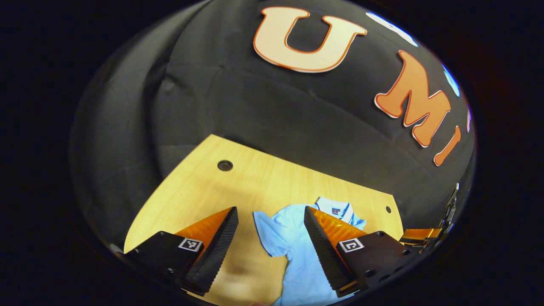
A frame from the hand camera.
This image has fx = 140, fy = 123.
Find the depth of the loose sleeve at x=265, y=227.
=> About 0.334 metres.
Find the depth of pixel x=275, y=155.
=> About 0.585 metres.
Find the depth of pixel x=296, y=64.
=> About 0.317 metres.
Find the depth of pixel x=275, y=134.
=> About 0.516 metres.
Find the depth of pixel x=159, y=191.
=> About 0.308 metres.
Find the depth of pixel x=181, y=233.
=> About 0.079 metres.
